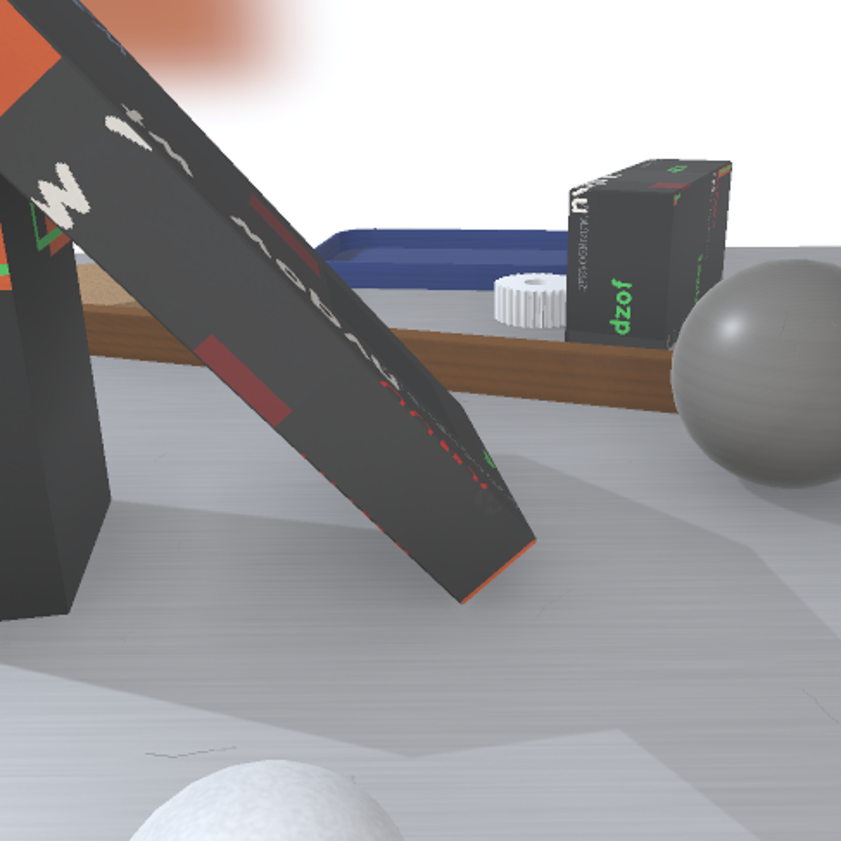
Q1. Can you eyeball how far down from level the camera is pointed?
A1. 21 deg

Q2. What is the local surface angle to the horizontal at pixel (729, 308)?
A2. 49 deg

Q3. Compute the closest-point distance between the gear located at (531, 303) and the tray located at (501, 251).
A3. 0.029 m

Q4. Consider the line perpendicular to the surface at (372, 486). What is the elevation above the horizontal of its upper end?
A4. 0 deg

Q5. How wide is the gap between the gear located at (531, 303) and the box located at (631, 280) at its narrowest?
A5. 0.007 m

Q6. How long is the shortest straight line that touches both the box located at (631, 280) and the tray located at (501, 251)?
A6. 0.011 m

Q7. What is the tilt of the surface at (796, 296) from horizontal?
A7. 36 deg

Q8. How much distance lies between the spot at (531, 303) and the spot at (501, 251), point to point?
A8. 0.158 m

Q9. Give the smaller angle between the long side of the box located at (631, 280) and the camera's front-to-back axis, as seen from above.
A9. 27 deg

